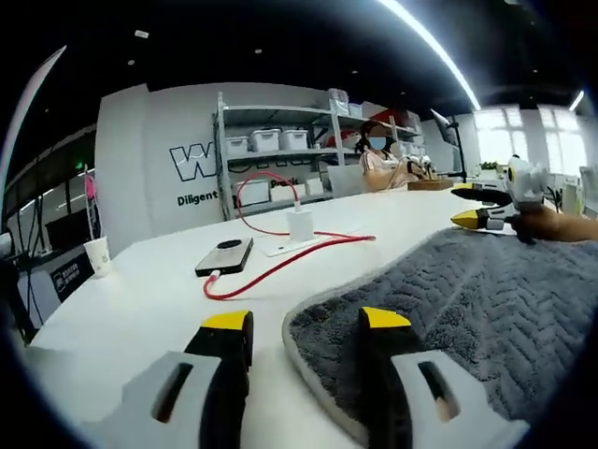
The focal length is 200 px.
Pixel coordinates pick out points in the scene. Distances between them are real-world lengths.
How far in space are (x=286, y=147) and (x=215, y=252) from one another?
2042 mm

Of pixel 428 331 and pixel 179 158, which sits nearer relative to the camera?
pixel 428 331

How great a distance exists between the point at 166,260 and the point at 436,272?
0.474 meters

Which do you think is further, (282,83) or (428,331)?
(282,83)

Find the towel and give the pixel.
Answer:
(467, 299)

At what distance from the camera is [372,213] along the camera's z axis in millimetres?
540

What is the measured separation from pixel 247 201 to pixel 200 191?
66.7 centimetres

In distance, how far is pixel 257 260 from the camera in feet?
1.002

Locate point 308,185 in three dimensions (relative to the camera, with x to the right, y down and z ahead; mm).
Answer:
(84, -509, 2609)

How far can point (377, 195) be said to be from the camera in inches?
40.84

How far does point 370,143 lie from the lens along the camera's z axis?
1.367 meters

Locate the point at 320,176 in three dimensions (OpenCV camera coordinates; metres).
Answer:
(0.260, -0.707, 2.878)

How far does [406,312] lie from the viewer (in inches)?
4.52

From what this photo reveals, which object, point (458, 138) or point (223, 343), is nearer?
point (223, 343)

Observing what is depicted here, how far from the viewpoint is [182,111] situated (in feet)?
6.286

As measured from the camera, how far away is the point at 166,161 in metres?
1.922

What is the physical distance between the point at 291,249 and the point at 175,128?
256.9 centimetres

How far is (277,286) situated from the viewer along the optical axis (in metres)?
0.213
